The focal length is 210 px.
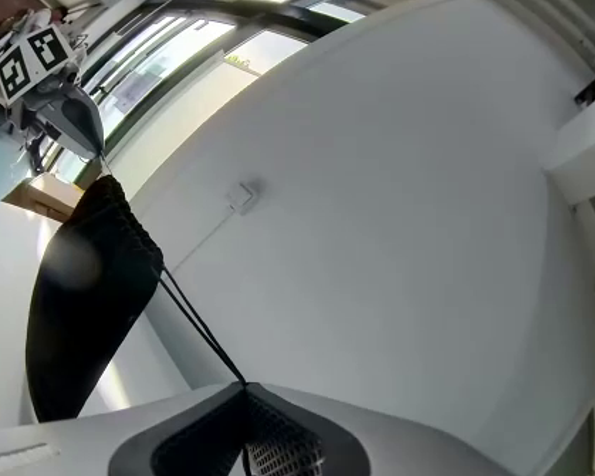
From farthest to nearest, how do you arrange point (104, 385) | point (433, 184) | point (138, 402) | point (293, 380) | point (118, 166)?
point (118, 166) → point (433, 184) → point (293, 380) → point (138, 402) → point (104, 385)

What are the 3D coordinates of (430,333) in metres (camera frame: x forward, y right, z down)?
(0.639, 0.455, 0.290)

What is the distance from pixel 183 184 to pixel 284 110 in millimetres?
499

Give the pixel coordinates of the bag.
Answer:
(80, 306)

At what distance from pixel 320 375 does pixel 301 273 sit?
1.117 ft

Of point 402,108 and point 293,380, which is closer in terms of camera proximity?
point 293,380

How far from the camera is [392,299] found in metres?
0.67

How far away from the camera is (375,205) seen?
0.73 metres

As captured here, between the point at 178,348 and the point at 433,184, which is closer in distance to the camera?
the point at 178,348

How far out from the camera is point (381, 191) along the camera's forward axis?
74.1cm

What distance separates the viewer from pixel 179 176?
0.78 metres

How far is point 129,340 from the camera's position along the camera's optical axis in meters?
0.42

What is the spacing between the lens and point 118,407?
246mm

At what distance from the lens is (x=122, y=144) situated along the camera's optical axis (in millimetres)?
1272

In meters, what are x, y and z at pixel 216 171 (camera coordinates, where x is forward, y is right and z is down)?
(0.778, -0.298, -0.264)

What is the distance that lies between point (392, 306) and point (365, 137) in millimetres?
593

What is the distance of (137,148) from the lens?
1255mm

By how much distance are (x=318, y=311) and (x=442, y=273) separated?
43.6 cm
